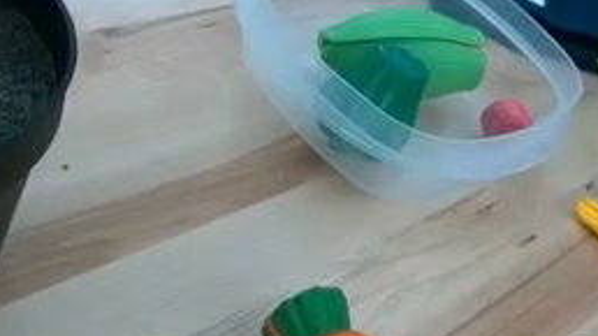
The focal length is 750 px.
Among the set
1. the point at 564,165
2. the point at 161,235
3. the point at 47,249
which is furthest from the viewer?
the point at 564,165

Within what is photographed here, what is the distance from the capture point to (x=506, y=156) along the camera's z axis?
36.3 cm

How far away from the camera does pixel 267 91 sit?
387mm

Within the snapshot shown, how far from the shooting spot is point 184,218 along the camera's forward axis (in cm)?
32.7

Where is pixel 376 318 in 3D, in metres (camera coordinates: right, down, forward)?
(0.034, 0.066, 0.321)

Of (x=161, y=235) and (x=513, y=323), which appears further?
(x=513, y=323)

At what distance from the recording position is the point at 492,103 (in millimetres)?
428

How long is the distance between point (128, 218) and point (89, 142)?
4.6cm

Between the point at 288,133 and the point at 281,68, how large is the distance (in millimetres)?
36

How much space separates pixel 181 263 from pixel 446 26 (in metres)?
0.197

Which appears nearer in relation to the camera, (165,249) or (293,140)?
(165,249)

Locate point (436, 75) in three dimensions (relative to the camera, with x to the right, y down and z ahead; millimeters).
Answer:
(73, -48, 404)

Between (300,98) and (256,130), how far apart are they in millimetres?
34

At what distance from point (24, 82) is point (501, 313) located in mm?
232

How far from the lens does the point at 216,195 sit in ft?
1.125

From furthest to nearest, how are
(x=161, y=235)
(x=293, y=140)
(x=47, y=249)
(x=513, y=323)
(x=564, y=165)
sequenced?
(x=564, y=165)
(x=293, y=140)
(x=513, y=323)
(x=161, y=235)
(x=47, y=249)

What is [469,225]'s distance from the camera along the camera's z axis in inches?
15.11

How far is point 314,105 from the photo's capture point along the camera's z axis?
35.7 cm

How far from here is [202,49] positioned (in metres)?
0.414

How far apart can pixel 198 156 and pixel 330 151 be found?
63 mm

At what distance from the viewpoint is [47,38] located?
246mm

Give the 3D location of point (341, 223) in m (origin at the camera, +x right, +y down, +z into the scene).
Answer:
(0.020, 0.027, 0.356)
